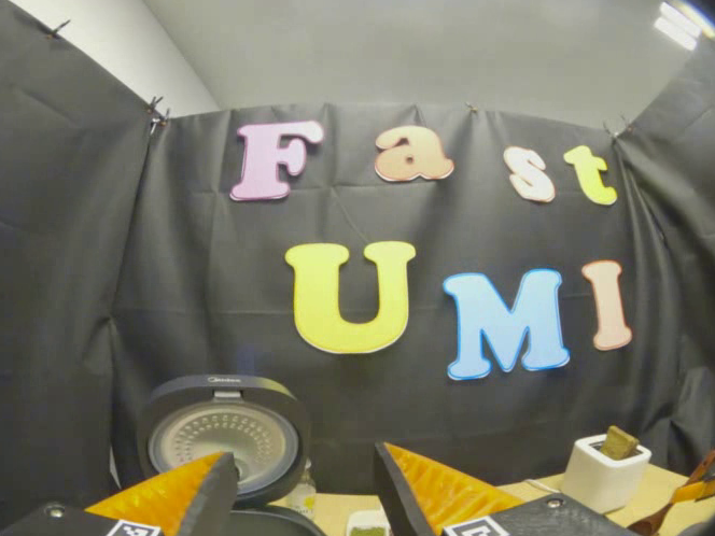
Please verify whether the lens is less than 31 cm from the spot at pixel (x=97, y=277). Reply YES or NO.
NO
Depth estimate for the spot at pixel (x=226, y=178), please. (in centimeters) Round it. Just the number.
99
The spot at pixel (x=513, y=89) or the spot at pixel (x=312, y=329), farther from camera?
spot at pixel (x=513, y=89)
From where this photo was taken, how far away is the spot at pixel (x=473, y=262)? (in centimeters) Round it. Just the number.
90
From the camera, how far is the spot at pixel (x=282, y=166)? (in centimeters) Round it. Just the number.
103
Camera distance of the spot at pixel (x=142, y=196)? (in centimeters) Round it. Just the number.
94
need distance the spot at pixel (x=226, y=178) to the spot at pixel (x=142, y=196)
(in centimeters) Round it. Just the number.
30
